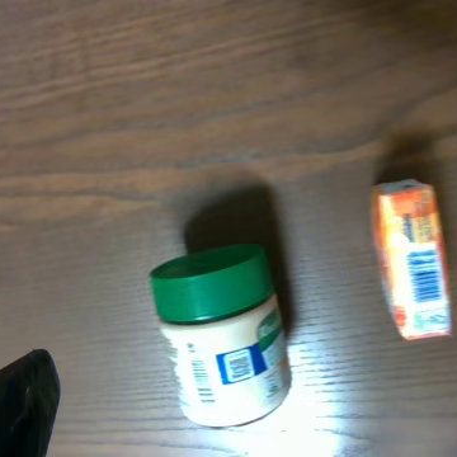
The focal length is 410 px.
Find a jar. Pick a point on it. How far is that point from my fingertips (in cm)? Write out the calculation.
Where the fingertips would meet: pixel (254, 377), depth ≈ 9.5 cm
Jar: pixel (212, 284), depth ≈ 20.1 cm
Ahead = object depth - fingertip depth = 20.1 - 9.5 = 10.6 cm
Right of the fingertips ≈ -2.0 cm
Down from the fingertips ≈ -0.6 cm
Total distance = sqrt(ahead^2 + right^2 + down^2) = sqrt(10.6^2 + (-2.0)^2 + (-0.6)^2) = 10.8 cm
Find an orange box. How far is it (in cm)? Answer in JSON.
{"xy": [406, 227], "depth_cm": 19.2}
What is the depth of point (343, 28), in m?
0.23
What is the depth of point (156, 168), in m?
0.26
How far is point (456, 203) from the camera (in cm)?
23.8
